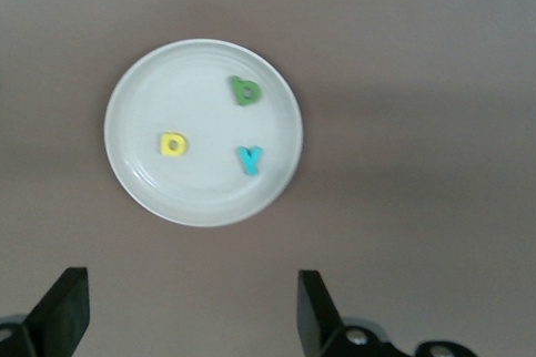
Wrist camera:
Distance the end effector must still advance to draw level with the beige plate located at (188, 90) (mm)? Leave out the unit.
289
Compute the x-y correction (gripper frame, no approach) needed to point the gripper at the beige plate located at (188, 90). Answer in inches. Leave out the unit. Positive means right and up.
-1.0, 2.6
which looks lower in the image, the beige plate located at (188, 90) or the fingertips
the fingertips
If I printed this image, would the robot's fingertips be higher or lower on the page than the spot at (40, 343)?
higher
